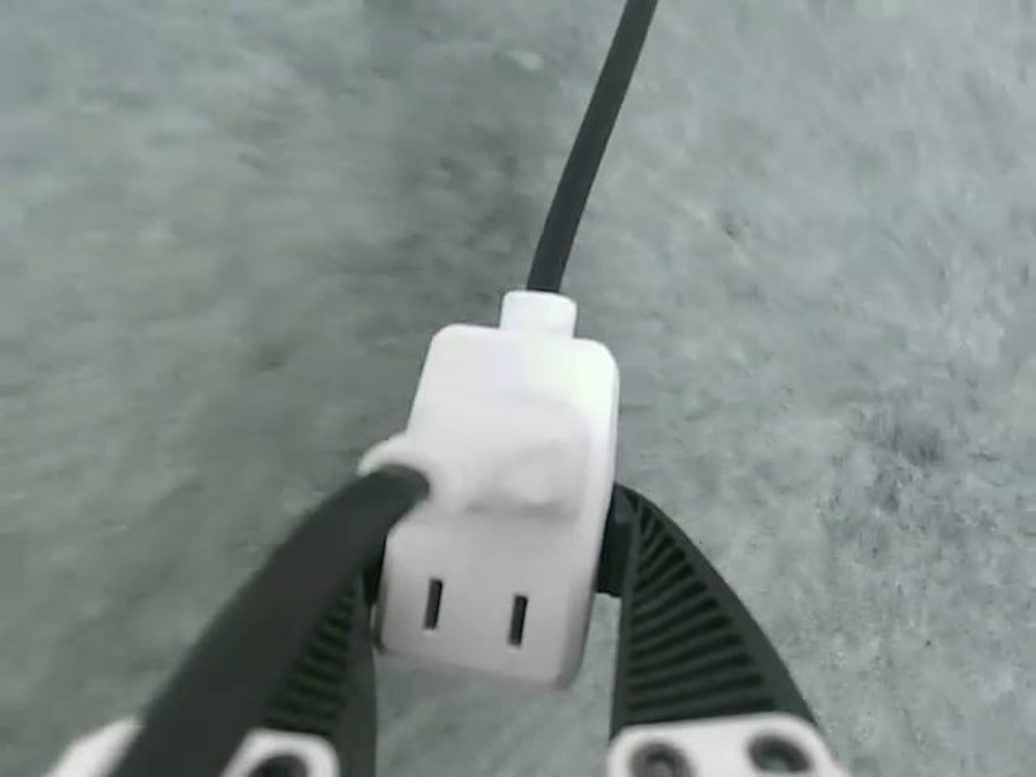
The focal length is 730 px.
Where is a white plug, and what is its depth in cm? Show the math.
Location: (491, 565)
Edge pixels: (453, 668), (518, 291)
Apparent span = √((518 - 453)² + (668 - 291)²) = 383 px
Actual span ≈ 6.0 cm
Distance from the camera = focal length × actual span / apparent span = 730 × 6.0 / 383 = 11.4 cm
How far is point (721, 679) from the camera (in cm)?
8.5
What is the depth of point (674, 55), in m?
0.220
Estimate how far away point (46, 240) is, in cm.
17.6
